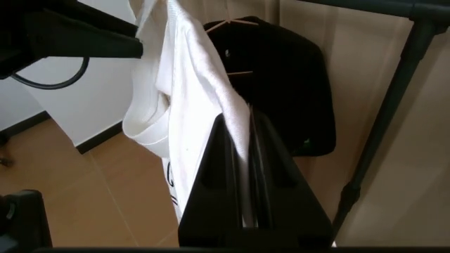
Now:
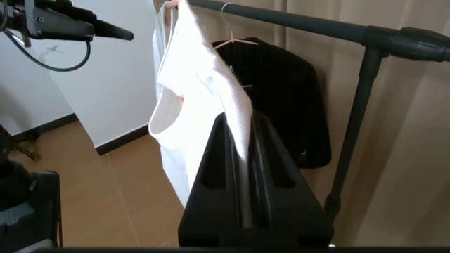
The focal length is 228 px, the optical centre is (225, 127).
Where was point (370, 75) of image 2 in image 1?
[416, 56]
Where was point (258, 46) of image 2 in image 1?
[258, 26]
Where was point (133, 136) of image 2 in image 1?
[116, 130]
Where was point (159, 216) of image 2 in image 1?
[155, 212]
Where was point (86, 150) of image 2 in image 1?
[65, 150]
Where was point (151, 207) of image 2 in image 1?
[144, 203]
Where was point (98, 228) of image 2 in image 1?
[90, 231]
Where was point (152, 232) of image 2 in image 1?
[149, 229]
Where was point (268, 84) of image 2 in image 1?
[269, 69]
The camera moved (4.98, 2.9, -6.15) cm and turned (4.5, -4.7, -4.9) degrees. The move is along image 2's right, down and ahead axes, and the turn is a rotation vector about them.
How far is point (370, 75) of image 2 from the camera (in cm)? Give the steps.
In image 1: (416, 56)
Lens distortion: small
Corrected for the turn = (416, 56) rotated by (-4.5, 4.7, 4.9) degrees = (451, 89)
Shift in x = 451 - 370 = 81 px
Pixels from centre = 451 - 225 = 226 px
Depth = (focal length * move right - pixels from centre * move ahead) / shift = (228 * 4.98 - 226 * (-6.15)) / 81 = (1135.44 - (-1389.9)) / 81 = 2525.34 / 81 = 31.2 cm
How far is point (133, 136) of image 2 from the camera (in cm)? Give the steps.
In image 1: (116, 130)
Lens distortion: small
Corrected for the turn = (116, 130) rotated by (-4.5, 4.7, 4.9) degrees = (137, 139)
Shift in x = 137 - 133 = 4 px, too small to triangulate
Depth: about 218.0 cm
